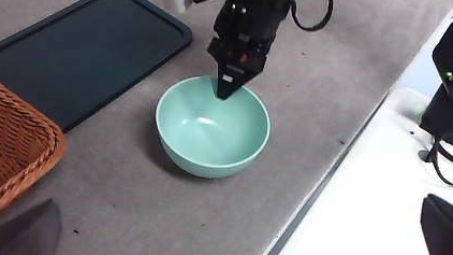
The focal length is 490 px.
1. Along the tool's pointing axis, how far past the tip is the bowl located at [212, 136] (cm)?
Close to 40.8cm.
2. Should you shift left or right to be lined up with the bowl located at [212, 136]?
That's left.
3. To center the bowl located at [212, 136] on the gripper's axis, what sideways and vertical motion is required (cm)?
Go 3.8cm left and 17.4cm down.
